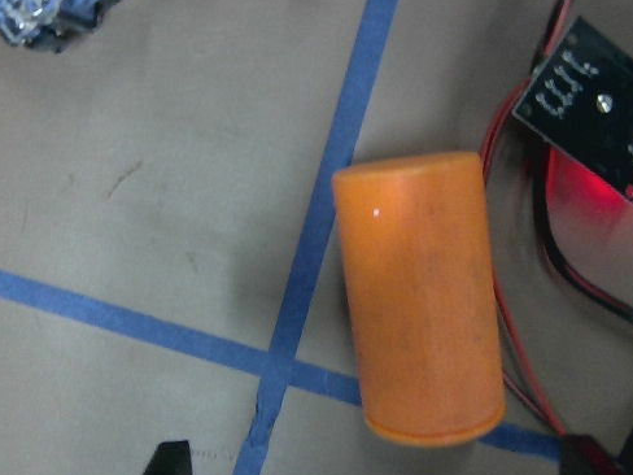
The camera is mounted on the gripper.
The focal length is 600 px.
The longest visible dimension of the orange cylinder near x=411, y=213 is 8.5cm.
The width across the orange cylinder near x=411, y=213 works out to 4.3cm.
Looking through the camera, the orange cylinder near x=411, y=213 is about 16.9cm away.
